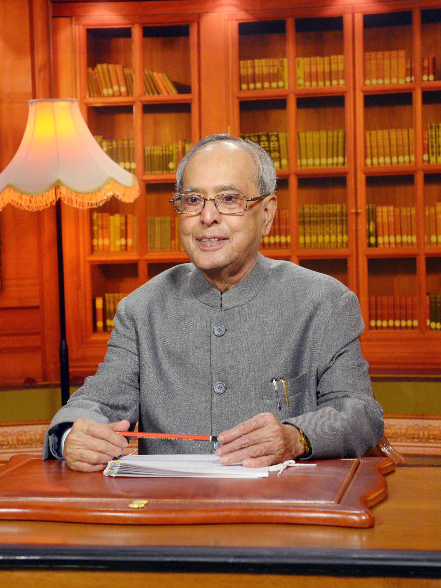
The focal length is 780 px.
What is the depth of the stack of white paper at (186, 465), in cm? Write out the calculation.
Endpoints: (106, 467), (269, 467)
Real size ≈ 29.0 cm
Size in pixels = 269 - 106 = 163 px
Distance = focal length * real size / size in pixels = 780 * 29.0 / 163 = 138.8 cm
